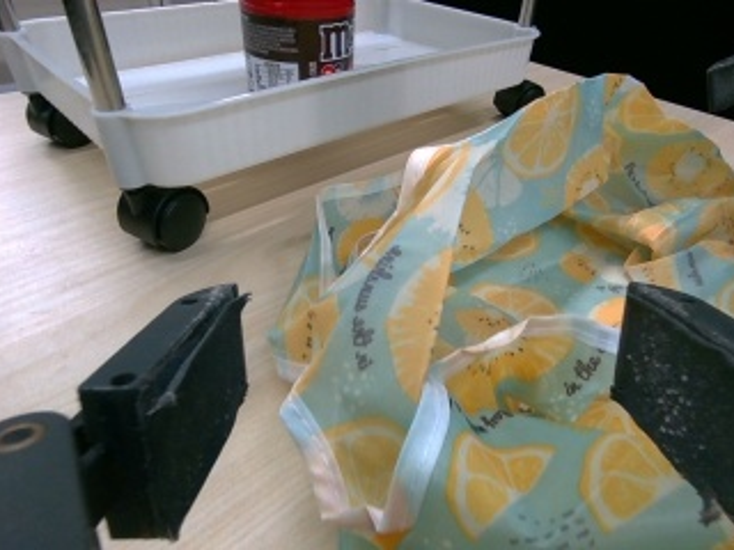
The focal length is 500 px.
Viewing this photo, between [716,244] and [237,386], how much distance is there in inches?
9.71

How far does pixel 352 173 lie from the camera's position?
0.348 m

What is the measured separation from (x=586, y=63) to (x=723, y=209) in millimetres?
990

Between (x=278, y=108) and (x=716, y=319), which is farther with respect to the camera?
(x=278, y=108)

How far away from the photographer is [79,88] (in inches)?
9.96

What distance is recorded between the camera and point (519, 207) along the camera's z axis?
0.633ft

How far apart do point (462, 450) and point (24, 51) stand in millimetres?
362

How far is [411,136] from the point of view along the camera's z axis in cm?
40.7

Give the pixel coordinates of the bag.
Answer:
(503, 301)

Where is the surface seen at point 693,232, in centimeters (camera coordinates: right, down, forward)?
(16.5, -2.1, 24.2)

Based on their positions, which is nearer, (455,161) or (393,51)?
(455,161)

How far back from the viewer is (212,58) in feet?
1.321

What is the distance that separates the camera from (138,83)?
353 millimetres

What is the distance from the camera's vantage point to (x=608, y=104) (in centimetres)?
21.6

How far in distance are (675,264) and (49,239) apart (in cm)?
32.1

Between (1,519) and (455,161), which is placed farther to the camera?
(455,161)

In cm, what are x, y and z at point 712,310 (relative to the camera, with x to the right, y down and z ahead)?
(5.9, 0.6, 8.1)

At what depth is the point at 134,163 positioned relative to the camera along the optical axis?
22.4cm
